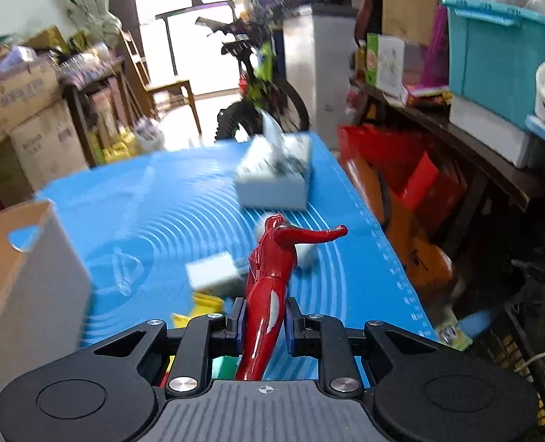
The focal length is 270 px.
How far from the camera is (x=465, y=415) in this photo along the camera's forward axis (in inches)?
1.39

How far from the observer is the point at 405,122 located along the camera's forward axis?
988mm

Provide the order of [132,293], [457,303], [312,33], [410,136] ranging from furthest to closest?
[312,33]
[410,136]
[457,303]
[132,293]

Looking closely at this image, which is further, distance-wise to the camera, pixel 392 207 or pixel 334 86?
pixel 334 86

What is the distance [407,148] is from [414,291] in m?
0.797

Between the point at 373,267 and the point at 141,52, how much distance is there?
2.401 m

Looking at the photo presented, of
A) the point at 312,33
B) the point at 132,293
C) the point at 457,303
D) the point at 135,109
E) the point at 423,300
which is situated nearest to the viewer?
the point at 132,293

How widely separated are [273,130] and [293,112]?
50.02 inches

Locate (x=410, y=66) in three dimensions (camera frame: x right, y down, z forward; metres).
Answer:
(0.444, -0.507, 0.701)

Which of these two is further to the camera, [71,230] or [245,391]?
[71,230]

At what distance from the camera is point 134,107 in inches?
67.04

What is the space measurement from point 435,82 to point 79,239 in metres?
0.978

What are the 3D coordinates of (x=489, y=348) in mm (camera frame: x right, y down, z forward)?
(480, 266, 411)

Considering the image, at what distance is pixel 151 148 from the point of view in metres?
1.609

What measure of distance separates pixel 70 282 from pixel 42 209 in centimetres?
9.0

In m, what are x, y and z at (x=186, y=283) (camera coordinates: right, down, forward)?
(-0.091, 0.065, 0.275)

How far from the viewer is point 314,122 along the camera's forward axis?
4.651 feet

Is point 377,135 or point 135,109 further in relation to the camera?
point 135,109

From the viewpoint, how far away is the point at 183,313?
0.804 feet

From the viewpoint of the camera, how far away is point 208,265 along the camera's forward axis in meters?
0.262

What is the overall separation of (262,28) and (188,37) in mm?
1891

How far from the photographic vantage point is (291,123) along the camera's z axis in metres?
1.543

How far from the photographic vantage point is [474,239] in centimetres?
58.6
